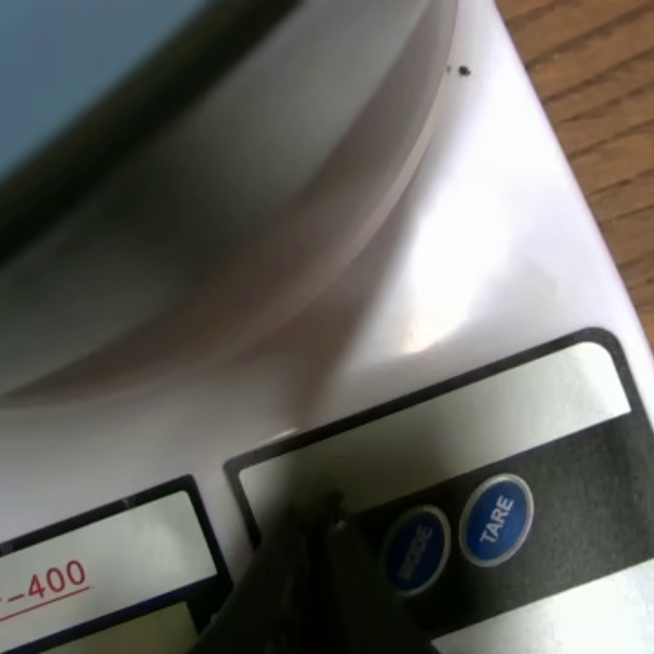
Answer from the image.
<question>Give three numbers, x, y, z, in cm: the position of the TARE button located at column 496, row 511 relative to the camera, with axes x right, y down, z forward.</question>
<answer>(2.8, 3.0, 9.6)</answer>
